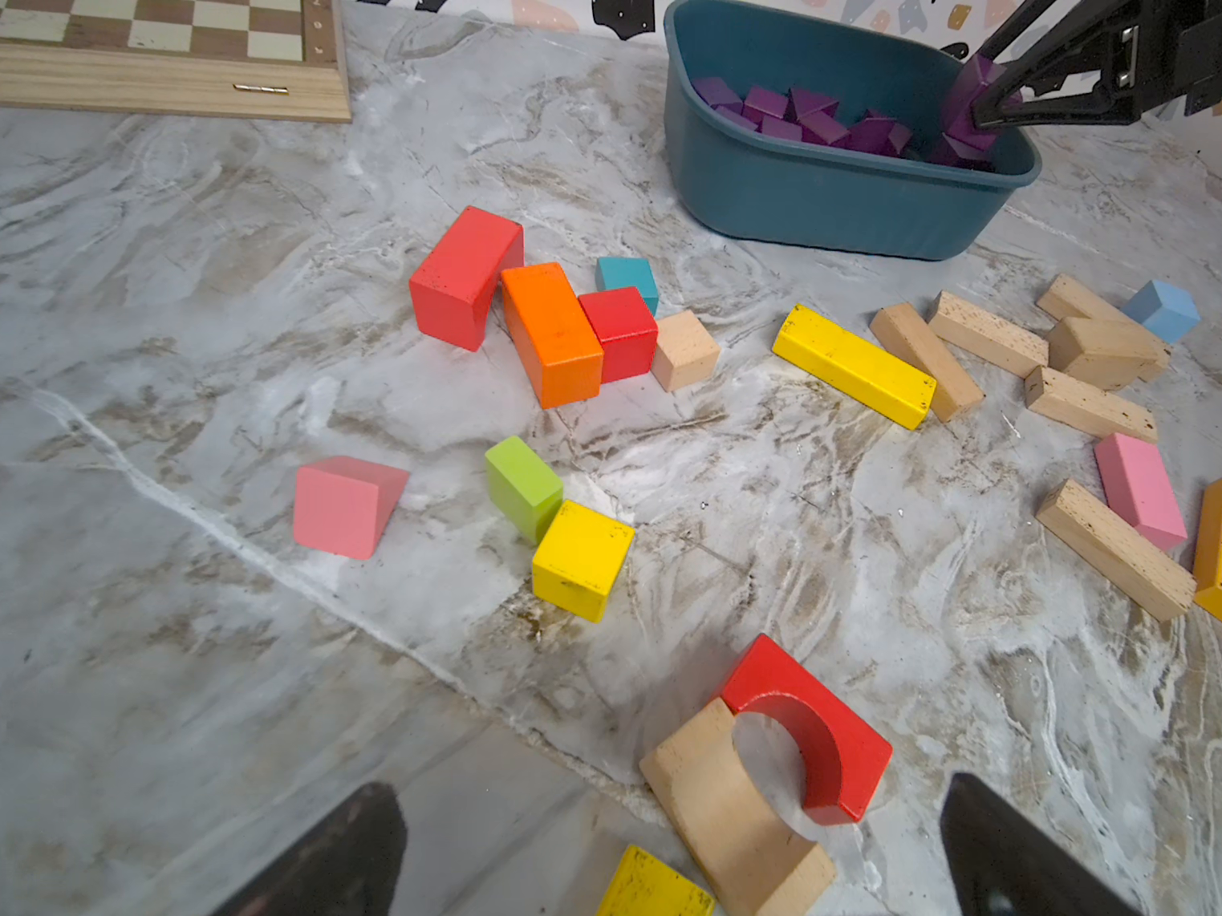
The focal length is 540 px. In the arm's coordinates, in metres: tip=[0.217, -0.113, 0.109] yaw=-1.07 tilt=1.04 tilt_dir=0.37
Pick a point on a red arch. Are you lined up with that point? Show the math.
Red arch: at (770, 687)
Where the gripper would land if lowered straight down: (604, 831)
Offset right in the picture ~ 0.051 m
Offset up in the picture ~ 0.039 m
Picture right, in the arm's axes = (cos(yaw), sin(yaw)) = (cos(-1.07), sin(-1.07)) = (0.480, -0.877)
Picture up, in the arm's axes = (-sin(yaw), cos(yaw)) = (0.877, 0.480)
Move = offset right * picture right + offset up * picture up = 0.051 * (0.480, -0.877) + 0.039 * (0.877, 0.480) = (0.059, -0.026) m
Goal = tip + move = (0.217, -0.113) + (0.059, -0.026) = (0.276, -0.139) m
Distance to move = sqrt(0.059**2 + (-0.026)**2) = 0.064 m
Lined up (within 0.02 m)? 0.064 >= 0.02, so no
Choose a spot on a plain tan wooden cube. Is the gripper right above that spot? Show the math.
Plain tan wooden cube: at (684, 362)
Where the gripper would land if lowered straight down: (604, 831)
Offset right in the picture ~ 0.024 m
Offset up in the picture ~ 0.184 m
Picture right, in the arm's axes = (cos(yaw), sin(yaw)) = (cos(-1.07), sin(-1.07)) = (0.480, -0.877)
Picture up, in the arm's axes = (-sin(yaw), cos(yaw)) = (0.877, 0.480)
Move = offset right * picture right + offset up * picture up = 0.024 * (0.480, -0.877) + 0.184 * (0.877, 0.480) = (0.173, 0.067) m
Goal = tip + move = (0.217, -0.113) + (0.173, 0.067) = (0.390, -0.046) m
Distance to move = sqrt(0.173**2 + 0.067**2) = 0.186 m
Lined up (within 0.02 m)? 0.186 >= 0.02, so no
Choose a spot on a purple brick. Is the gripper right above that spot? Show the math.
Purple brick: at (765, 105)
Where the gripper would land if lowered straight down: (604, 831)
Offset right in the picture ~ 0.082 m
Offset up in the picture ~ 0.414 m
Picture right, in the arm's axes = (cos(yaw), sin(yaw)) = (cos(-1.07), sin(-1.07)) = (0.480, -0.877)
Picture up, in the arm's axes = (-sin(yaw), cos(yaw)) = (0.877, 0.480)
Move = offset right * picture right + offset up * picture up = 0.082 * (0.480, -0.877) + 0.414 * (0.877, 0.480) = (0.402, 0.127) m
Goal = tip + move = (0.217, -0.113) + (0.402, 0.127) = (0.619, 0.014) m
Distance to move = sqrt(0.402**2 + 0.127**2) = 0.422 m
Lined up (within 0.02 m)? 0.422 >= 0.02, so no
